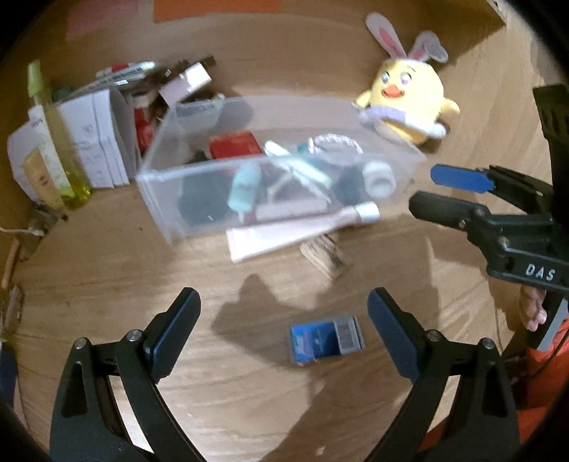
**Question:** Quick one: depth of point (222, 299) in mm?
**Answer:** ~153 mm

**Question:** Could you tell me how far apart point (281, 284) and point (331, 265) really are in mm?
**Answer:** ~44 mm

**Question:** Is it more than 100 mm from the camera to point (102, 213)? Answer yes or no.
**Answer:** yes

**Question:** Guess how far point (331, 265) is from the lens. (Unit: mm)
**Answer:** ~176 mm

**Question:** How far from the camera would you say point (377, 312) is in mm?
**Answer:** ~95 mm

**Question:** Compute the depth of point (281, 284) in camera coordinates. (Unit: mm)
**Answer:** ~165 mm

